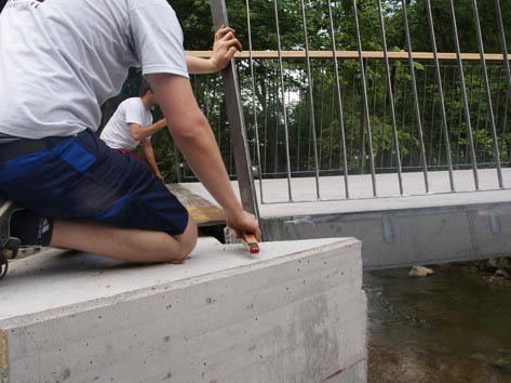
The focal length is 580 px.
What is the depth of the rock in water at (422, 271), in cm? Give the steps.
Edges: (408, 271), (434, 271)
Actual span: about 31.7 cm
Span in pixels = 434 - 408 = 26 px
Depth = focal length * actual span / span in pixels = 580 * 31.7 / 26 = 707.2 cm
